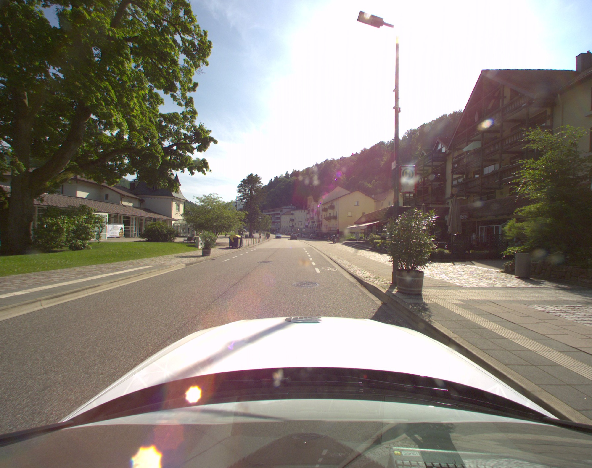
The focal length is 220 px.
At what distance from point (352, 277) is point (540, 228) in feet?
20.7

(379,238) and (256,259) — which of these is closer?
(256,259)

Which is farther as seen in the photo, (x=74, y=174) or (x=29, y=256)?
(x=74, y=174)

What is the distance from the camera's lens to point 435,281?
6599 mm

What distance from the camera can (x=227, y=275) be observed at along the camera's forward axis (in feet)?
27.3

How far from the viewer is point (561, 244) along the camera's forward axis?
7.31 metres

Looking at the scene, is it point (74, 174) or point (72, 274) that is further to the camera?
point (74, 174)

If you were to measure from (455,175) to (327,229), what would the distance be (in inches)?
1614

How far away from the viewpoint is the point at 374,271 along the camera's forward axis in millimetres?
8797

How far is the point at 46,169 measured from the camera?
451 inches

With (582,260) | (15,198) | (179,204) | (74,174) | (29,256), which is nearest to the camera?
(582,260)

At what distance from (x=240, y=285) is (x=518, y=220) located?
34.5 ft

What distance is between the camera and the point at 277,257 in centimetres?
1429

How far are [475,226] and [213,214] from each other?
30955 millimetres

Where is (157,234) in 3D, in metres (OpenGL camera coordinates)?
(-13.16, -0.15, -20.49)

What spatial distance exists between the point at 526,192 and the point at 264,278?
10698 millimetres

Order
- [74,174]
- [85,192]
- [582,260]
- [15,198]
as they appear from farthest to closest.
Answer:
[85,192], [74,174], [15,198], [582,260]

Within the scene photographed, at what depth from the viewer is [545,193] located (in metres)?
7.77

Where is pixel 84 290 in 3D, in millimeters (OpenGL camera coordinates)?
(-5517, -1454, -5657)

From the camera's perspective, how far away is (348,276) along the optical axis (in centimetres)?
800

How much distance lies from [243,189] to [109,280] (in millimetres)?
51688

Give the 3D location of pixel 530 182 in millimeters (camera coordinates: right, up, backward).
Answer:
(8199, 1745, -7891)

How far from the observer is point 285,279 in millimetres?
7473
